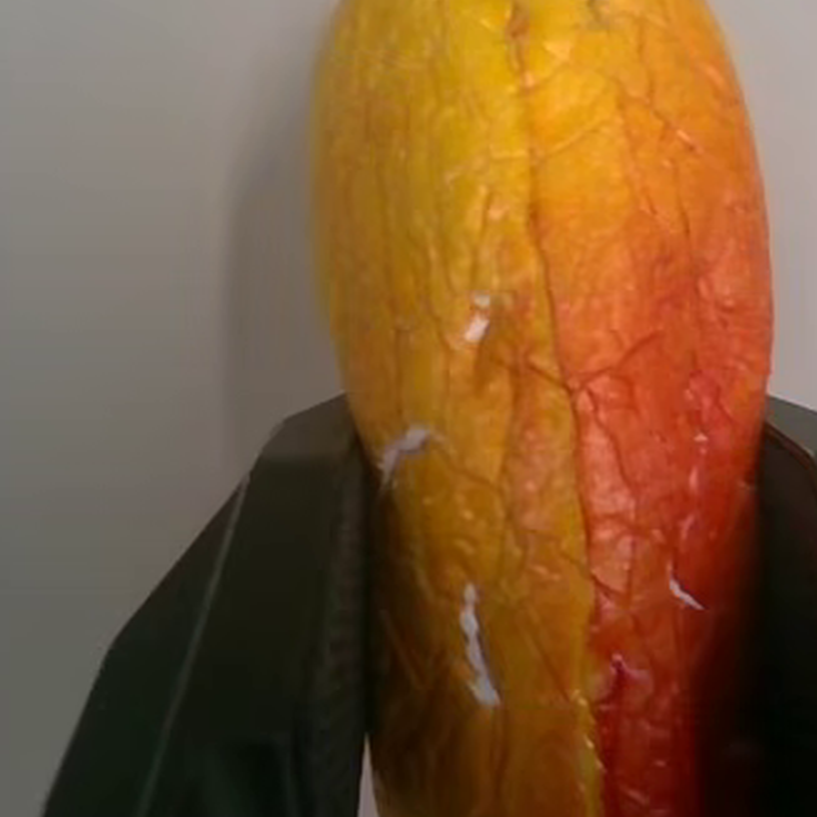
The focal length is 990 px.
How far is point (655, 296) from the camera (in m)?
0.070
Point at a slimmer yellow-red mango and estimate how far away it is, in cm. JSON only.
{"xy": [548, 281], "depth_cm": 6.7}
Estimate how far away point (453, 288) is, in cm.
6.8
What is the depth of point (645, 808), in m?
0.065
